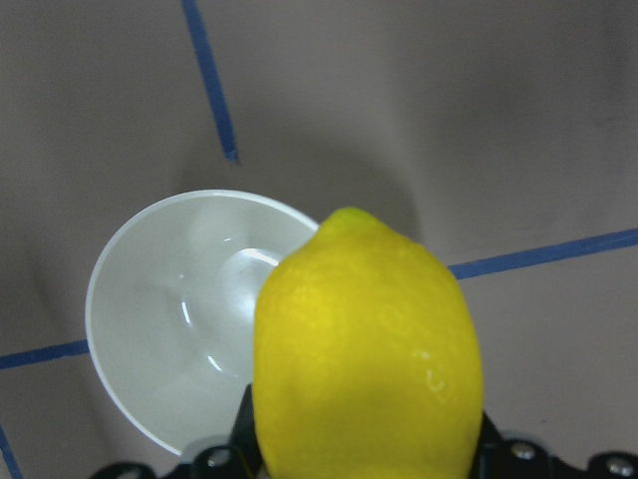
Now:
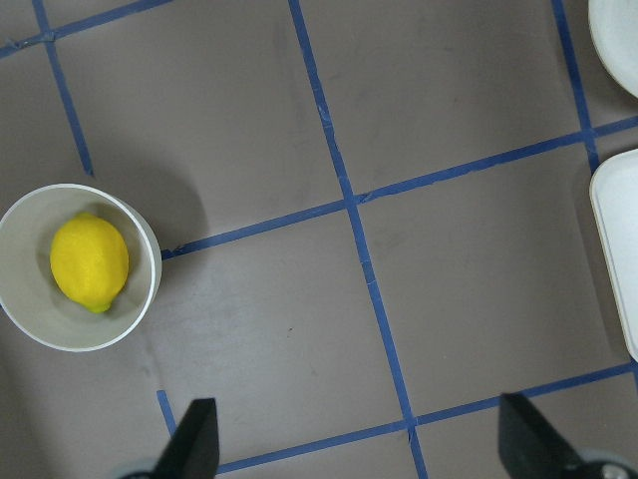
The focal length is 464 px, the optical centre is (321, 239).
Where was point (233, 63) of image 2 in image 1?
out of view
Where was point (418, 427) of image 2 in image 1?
out of view
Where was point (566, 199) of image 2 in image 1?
out of view
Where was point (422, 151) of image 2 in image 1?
out of view
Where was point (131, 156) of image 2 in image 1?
[304, 132]
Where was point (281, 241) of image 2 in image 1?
[548, 287]
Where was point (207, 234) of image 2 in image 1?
hidden
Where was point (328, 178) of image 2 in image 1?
out of view
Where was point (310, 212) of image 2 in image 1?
[608, 241]
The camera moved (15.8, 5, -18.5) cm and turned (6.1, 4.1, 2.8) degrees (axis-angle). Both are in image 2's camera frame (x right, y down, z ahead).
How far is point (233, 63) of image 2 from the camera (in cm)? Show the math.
Same point in image 1: out of view, so can't triangulate
Estimated depth ≈ 45.0 cm
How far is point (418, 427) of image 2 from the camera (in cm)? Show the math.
Same point in image 1: out of view, so can't triangulate
Estimated depth ≈ 48.5 cm
